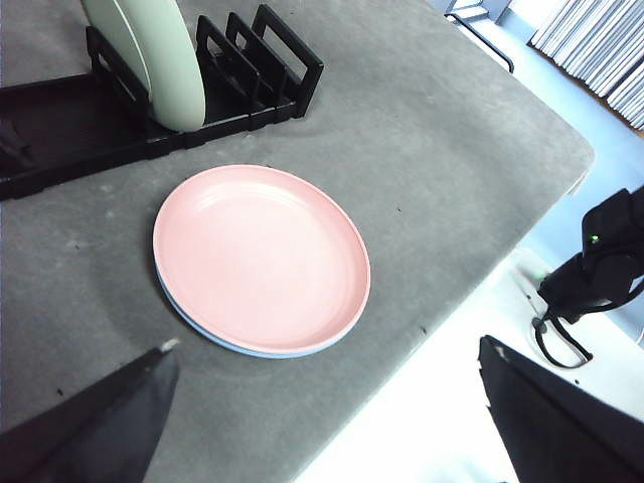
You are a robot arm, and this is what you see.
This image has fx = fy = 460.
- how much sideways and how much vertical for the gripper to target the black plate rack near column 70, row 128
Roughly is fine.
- 25 centimetres left, 2 centimetres up.
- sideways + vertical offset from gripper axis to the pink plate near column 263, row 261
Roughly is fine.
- 7 centimetres left, 10 centimetres down.
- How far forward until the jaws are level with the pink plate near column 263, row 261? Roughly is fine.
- 30 centimetres.
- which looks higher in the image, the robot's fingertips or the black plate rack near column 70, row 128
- The black plate rack near column 70, row 128.
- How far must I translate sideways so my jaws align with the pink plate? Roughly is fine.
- 7 centimetres left.
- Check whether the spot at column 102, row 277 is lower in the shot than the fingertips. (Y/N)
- N.
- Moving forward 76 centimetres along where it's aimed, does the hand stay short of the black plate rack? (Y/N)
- N.
